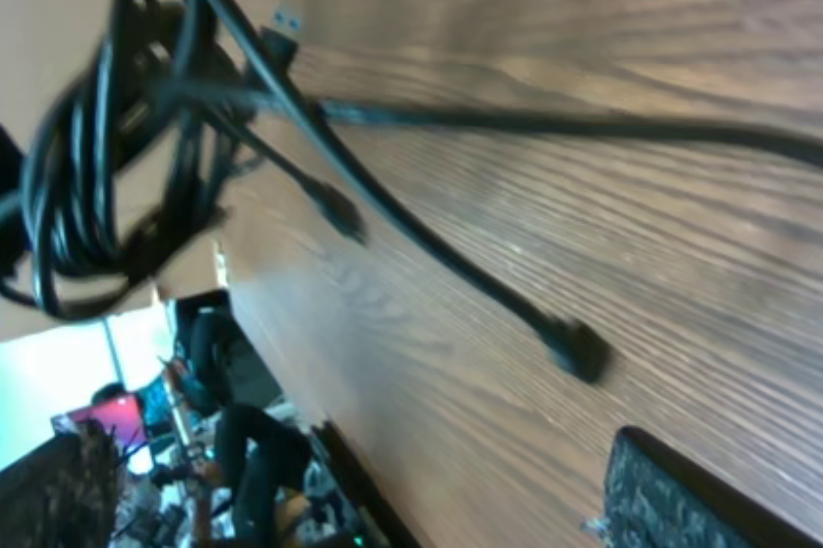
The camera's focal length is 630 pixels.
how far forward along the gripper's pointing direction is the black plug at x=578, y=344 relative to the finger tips About 14.2 centimetres, forward only.
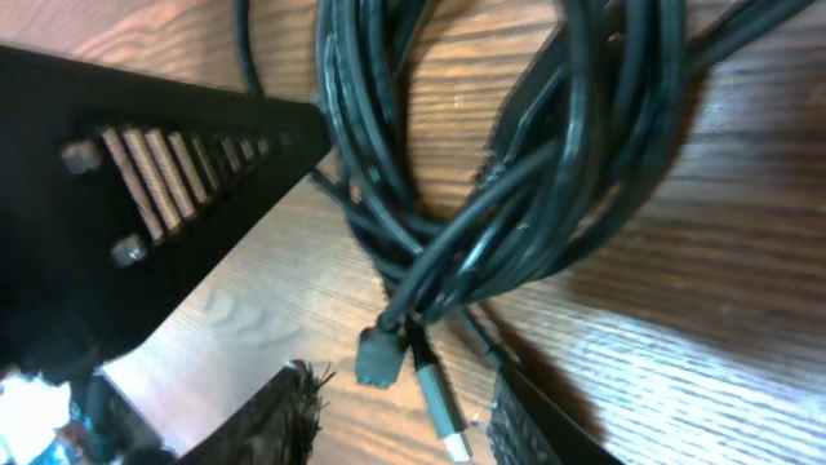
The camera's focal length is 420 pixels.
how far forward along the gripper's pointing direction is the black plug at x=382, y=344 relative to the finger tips About 2.9 centimetres, forward only.
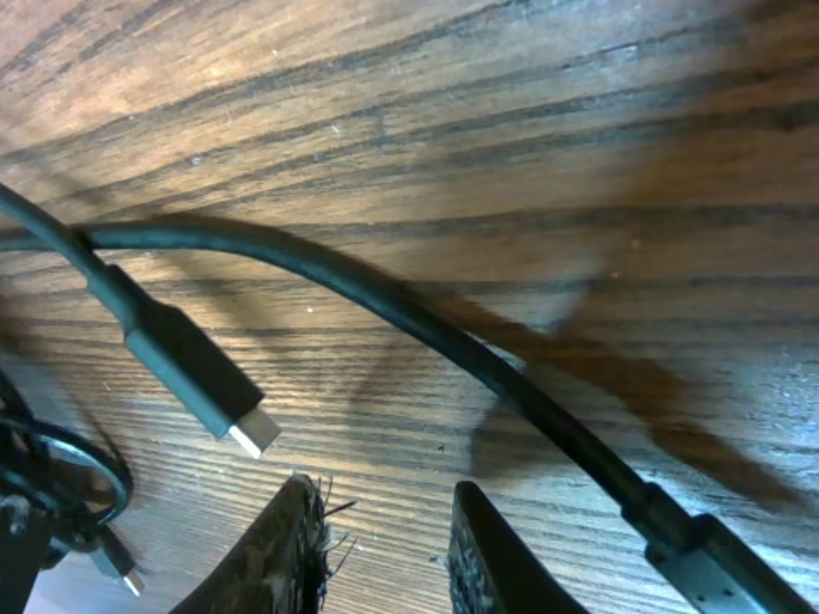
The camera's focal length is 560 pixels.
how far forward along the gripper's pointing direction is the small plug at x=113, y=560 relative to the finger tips About 8.7 centimetres, forward only.
